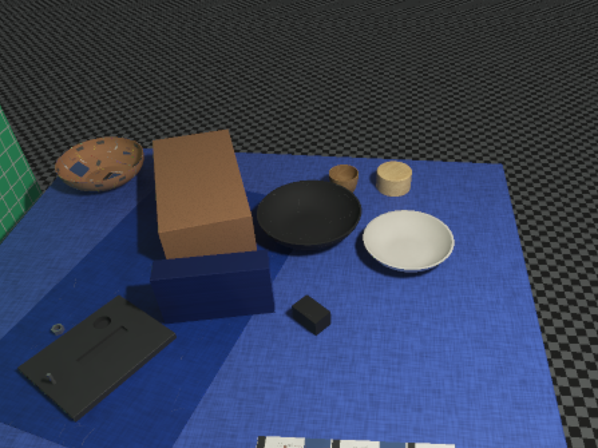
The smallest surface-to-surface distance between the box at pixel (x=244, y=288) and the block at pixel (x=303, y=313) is 25 millimetres.
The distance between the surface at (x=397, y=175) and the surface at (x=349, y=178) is 83 millimetres.
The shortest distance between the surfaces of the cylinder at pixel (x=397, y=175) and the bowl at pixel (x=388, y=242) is 73 millimetres.
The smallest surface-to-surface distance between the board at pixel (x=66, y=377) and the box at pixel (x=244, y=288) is 6 millimetres.
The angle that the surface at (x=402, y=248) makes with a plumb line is 90 degrees.
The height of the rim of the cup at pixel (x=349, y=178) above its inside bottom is 34 millimetres.
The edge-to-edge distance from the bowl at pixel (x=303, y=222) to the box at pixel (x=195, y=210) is 9 millimetres.
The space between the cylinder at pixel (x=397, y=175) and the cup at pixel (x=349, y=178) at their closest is 32 millimetres.
